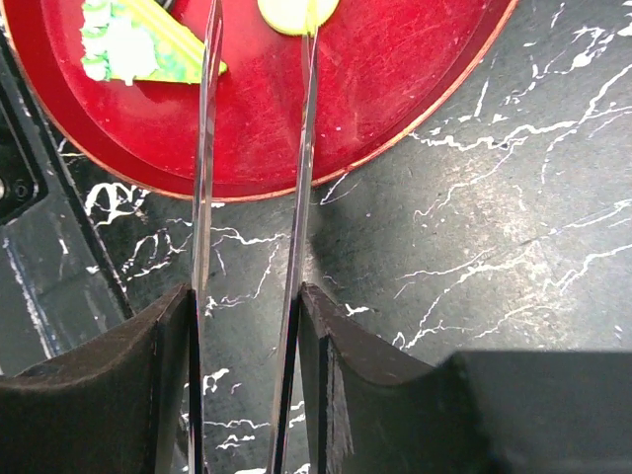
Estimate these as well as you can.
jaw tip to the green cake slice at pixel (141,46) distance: 6 inches
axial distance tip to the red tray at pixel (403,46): 5 inches
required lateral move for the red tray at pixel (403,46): Right
